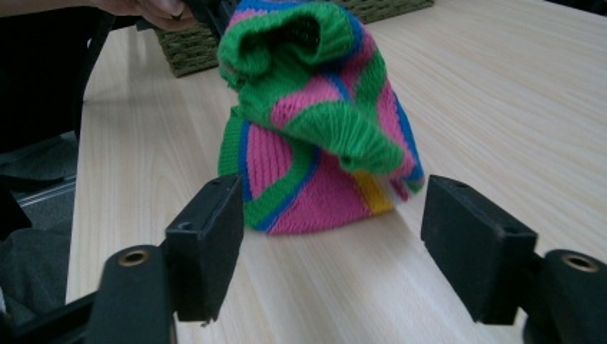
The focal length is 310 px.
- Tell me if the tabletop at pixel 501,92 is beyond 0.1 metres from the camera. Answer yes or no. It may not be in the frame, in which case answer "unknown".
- Yes
